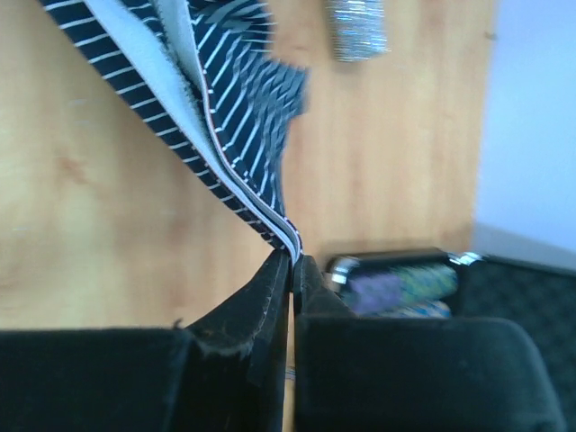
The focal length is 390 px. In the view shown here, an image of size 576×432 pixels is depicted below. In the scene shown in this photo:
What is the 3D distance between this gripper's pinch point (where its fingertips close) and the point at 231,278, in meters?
0.158

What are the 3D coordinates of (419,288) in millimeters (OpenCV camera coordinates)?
(138, 76, 396)

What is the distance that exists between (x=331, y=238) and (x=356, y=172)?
0.068 metres

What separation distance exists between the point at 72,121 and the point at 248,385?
20.9cm

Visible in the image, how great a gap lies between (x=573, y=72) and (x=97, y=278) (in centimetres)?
52.8

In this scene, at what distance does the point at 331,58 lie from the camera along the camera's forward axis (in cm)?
32.2

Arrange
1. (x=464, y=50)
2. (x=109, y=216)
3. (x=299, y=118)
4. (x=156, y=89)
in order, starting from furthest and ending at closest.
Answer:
1. (x=464, y=50)
2. (x=299, y=118)
3. (x=109, y=216)
4. (x=156, y=89)

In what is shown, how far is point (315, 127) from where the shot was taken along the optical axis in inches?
12.81

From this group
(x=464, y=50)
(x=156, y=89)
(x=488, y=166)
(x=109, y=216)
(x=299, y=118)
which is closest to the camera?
(x=156, y=89)

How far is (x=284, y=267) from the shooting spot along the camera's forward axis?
0.413 feet

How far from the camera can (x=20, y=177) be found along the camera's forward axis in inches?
8.05

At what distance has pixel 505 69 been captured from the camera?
48.6 cm

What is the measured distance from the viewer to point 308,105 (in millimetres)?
315

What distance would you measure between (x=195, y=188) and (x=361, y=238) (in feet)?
0.622

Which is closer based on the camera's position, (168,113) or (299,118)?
(168,113)

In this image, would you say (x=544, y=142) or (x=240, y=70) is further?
(x=544, y=142)

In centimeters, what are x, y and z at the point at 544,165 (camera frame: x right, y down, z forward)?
(32.3, -6.4, 46.5)

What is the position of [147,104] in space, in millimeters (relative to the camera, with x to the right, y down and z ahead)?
(-43, -34, 119)

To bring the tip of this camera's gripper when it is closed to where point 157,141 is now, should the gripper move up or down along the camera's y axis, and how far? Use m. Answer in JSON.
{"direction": "up", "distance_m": 0.064}

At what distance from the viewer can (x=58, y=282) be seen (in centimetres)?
22.4

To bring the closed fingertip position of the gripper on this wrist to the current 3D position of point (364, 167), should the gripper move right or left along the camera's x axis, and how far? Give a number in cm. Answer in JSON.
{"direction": "right", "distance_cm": 7.4}

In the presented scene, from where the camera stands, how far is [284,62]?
29.4 cm

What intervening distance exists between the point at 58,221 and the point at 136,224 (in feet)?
0.137

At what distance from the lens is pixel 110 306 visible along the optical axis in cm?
24.5

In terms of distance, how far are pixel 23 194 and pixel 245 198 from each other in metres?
0.141

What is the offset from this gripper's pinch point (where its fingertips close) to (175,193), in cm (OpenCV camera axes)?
(-7.6, -3.2, 10.9)

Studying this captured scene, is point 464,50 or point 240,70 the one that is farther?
point 464,50
